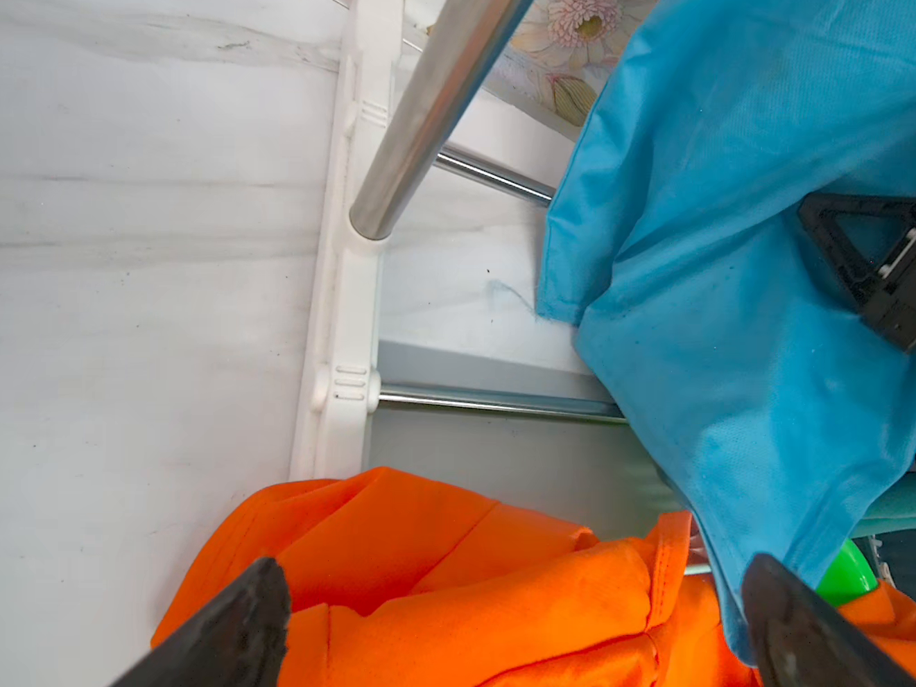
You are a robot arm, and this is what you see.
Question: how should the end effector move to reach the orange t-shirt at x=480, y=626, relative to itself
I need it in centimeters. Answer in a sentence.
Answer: The gripper-frame move from the fingertips to the orange t-shirt is 1 cm to the left, 6 cm down and 3 cm forward.

